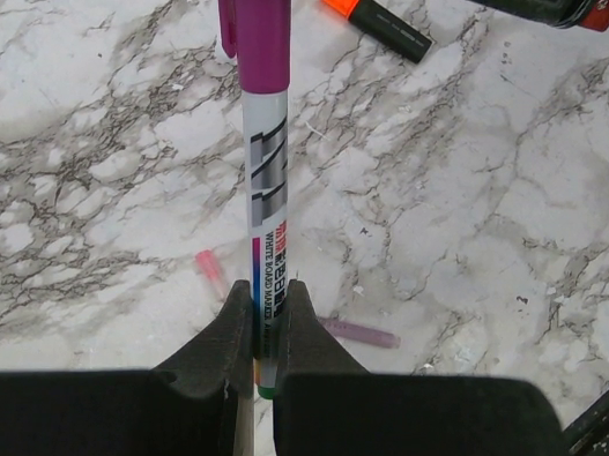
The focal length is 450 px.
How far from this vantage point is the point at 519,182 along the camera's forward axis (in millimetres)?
386

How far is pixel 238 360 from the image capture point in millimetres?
86

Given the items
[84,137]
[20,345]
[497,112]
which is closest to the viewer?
[20,345]

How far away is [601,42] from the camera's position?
0.427 meters

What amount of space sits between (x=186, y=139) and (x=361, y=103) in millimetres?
150

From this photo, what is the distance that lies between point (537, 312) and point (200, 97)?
0.325m

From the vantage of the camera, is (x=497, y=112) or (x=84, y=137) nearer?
(x=84, y=137)

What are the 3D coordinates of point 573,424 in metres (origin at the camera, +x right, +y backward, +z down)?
(0.205, -0.343, 0.149)

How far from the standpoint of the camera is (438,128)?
391 millimetres

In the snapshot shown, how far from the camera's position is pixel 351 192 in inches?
14.58

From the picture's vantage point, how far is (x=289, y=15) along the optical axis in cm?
9.5

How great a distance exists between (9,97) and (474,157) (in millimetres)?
388

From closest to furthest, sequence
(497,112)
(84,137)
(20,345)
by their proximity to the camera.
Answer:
(20,345)
(84,137)
(497,112)

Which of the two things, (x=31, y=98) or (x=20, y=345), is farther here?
(x=31, y=98)

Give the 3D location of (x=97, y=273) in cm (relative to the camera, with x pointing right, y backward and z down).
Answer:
(-15.6, -33.7, 3.4)

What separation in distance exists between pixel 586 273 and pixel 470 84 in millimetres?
187

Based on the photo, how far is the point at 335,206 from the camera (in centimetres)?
36.6

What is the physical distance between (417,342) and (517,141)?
196 millimetres

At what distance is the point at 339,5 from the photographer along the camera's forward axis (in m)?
0.397

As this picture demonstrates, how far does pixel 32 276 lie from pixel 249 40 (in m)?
0.314

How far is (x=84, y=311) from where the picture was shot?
32.9 centimetres

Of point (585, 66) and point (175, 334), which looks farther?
point (585, 66)

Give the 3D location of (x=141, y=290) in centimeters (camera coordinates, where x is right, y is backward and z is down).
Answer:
(-12.2, -33.7, 4.7)
